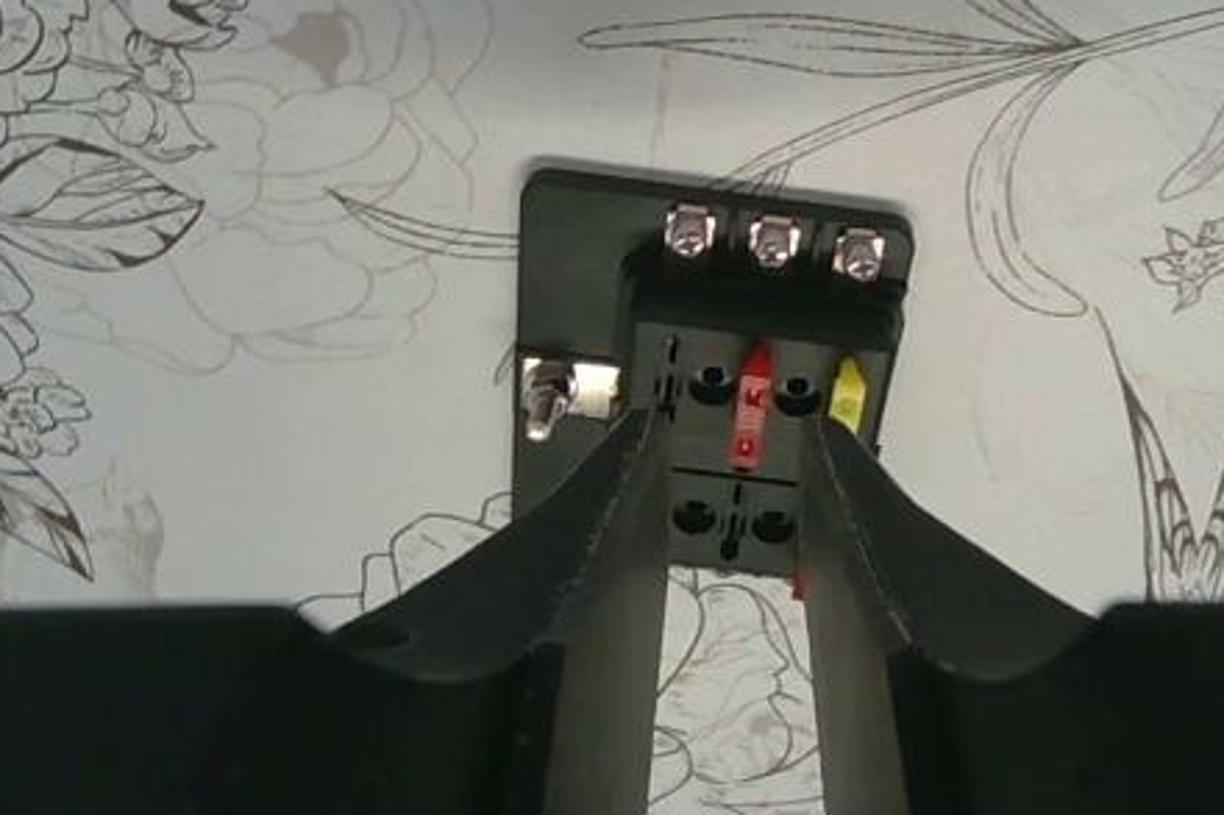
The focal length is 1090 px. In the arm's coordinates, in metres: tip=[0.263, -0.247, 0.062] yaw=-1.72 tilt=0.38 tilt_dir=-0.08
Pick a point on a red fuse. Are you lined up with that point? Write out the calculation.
Red fuse: pixel (758, 371)
Going straight down, the gripper lands at: (713, 291)
Error right in the image ≈ 0.008 m
Error up in the image ≈ -0.012 m
Image right, in the arm's axes = (cos(yaw), sin(yaw)) = (cos(-1.72), sin(-1.72)) = (-0.149, -0.989)
Image up, in the arm's axes = (-sin(yaw), cos(yaw)) = (0.989, -0.149)
Move = error right · image right + error up · image up = 0.008 · (-0.149, -0.989) + (-0.012) · (0.989, -0.149) = (-0.013, -0.006) m
Target = tip + move = (0.263, -0.247) + (-0.013, -0.006) = (0.250, -0.253) m
Length of the move = √((-0.013)² + (-0.006)²) = 0.014 m
Lined up (within 0.02 m)? 0.014 < 0.02, so yes
